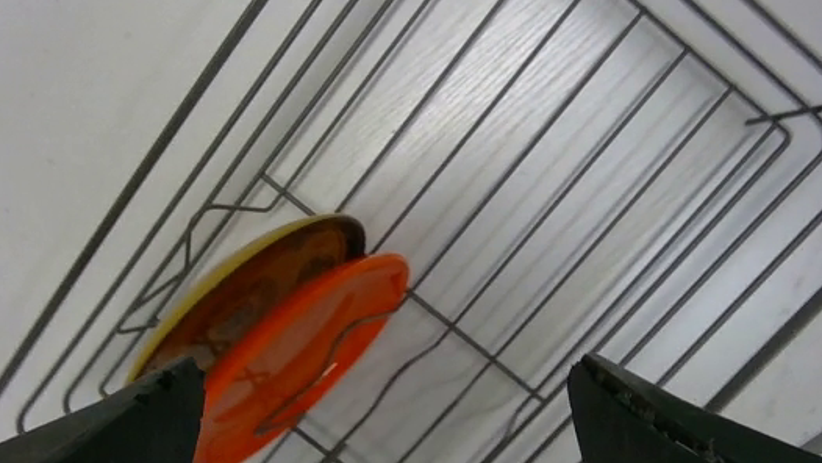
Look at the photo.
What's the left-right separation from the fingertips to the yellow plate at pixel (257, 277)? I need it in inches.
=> From here, 2.1 in left.
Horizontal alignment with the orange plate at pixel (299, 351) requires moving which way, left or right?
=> Left.
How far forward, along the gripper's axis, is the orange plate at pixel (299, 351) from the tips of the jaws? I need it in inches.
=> Approx. 3.0 in.
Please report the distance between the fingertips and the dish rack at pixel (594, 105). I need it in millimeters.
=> Estimated at 248 mm.
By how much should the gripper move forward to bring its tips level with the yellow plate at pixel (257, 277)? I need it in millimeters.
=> I'd say 90 mm.
